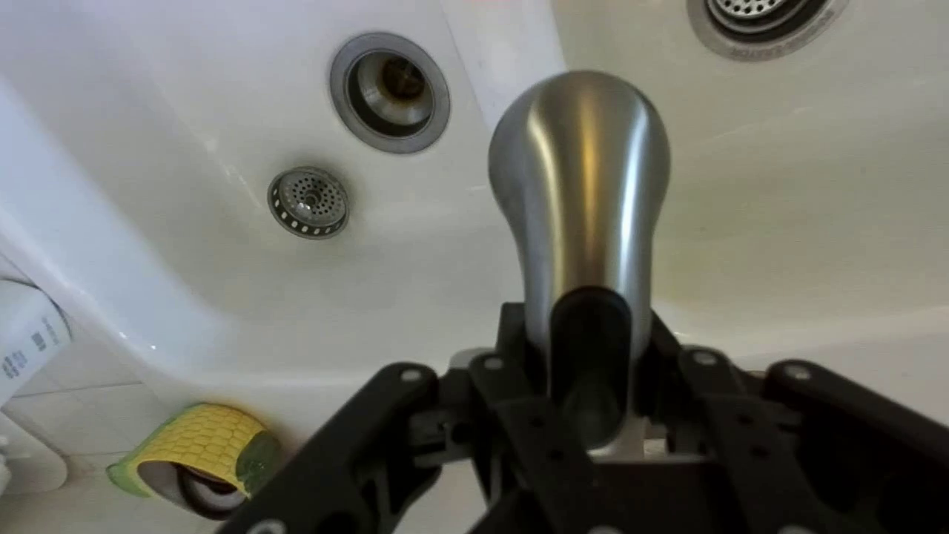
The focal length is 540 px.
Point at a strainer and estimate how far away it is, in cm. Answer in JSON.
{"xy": [307, 201], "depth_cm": 56.8}
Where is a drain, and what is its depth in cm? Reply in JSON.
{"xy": [389, 93], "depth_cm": 49.7}
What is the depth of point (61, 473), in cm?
66.2
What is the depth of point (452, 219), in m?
0.55
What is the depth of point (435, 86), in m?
0.48
